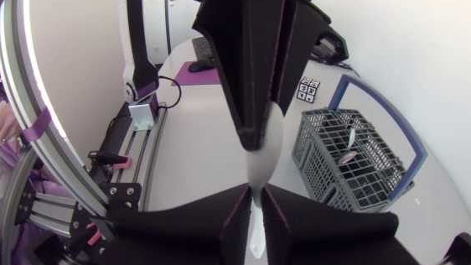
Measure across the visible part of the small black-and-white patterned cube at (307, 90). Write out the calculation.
Physical span ≈ 8.0 cm
Endpoints: (304, 101), (311, 78)
Span in pixels = √((311 − 304)² + (101 − 78)²) = 24 px
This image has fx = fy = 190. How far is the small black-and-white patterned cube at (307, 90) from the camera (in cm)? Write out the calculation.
Depth = focal length × physical span / span in pixels = 190 × 8.0 / 24 = 63.3 cm
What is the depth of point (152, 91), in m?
0.391
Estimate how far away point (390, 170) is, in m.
0.263
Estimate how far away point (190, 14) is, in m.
2.167
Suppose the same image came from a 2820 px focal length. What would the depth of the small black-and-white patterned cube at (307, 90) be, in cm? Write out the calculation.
Depth = focal length × physical span / span in pixels = 2820 × 8.0 / 24 = 940.0 cm
